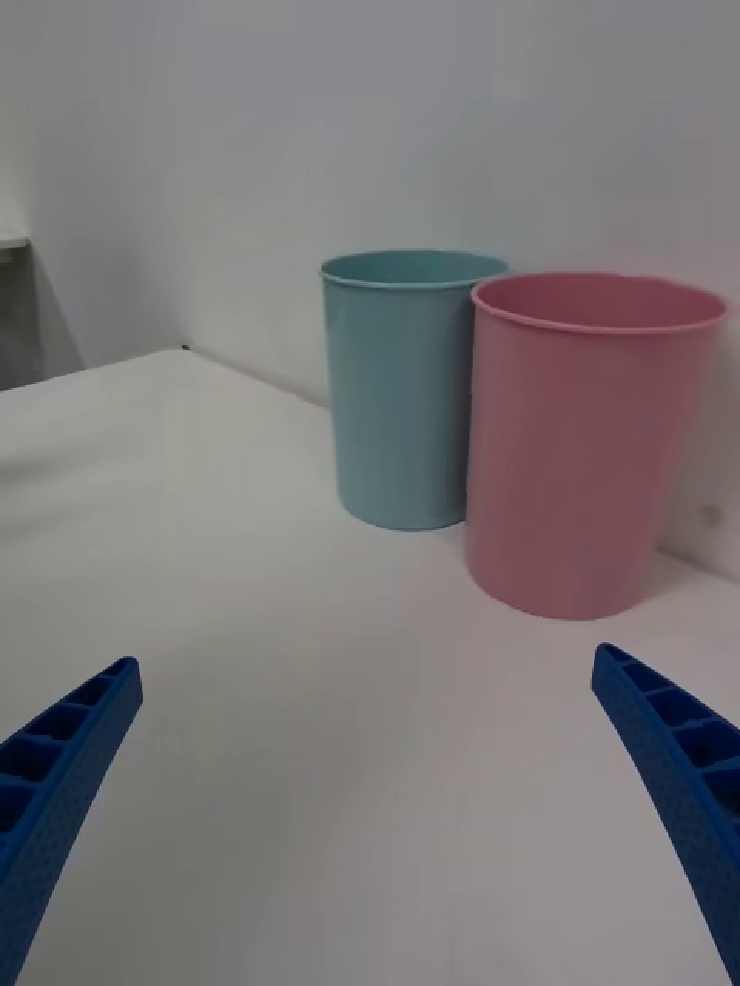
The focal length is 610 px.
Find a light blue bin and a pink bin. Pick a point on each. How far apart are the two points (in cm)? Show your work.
Light blue bin: pixel (400, 344), depth ~ 46.7 cm
Pink bin: pixel (581, 416), depth ~ 37.1 cm
Offset in the image plane ~ 12.6 cm
Depth offset = 46.7 - 37.1 = 9.6 cm
Distance = sqrt(offset in the image plane**2 + depth offset**2) = sqrt(12.6**2 + 9.6**2) = 15.8 cm
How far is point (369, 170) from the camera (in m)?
0.619
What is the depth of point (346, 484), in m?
0.580
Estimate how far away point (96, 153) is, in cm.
106.1
